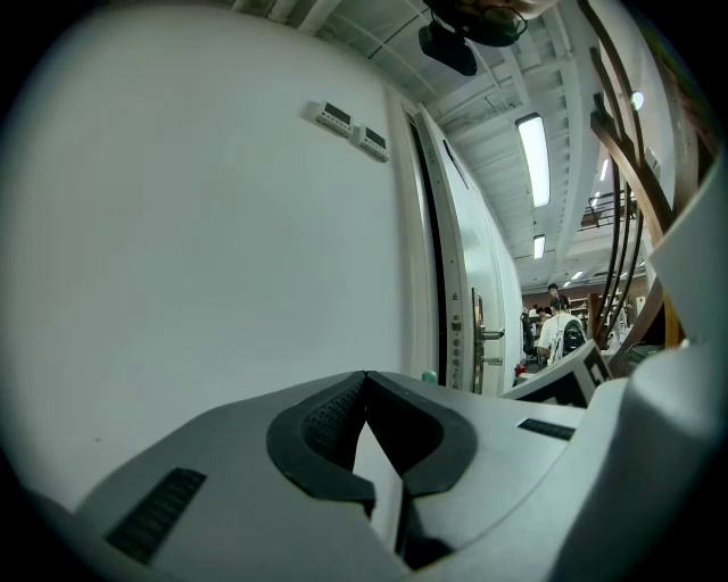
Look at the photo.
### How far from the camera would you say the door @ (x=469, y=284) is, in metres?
0.421 m

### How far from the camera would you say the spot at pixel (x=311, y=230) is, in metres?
0.235 m

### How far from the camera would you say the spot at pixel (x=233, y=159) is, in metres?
0.167 m

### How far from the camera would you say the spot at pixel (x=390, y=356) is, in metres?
0.301 m

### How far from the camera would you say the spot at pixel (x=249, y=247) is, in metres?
0.179 m

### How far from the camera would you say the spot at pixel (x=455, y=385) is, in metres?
0.389 m

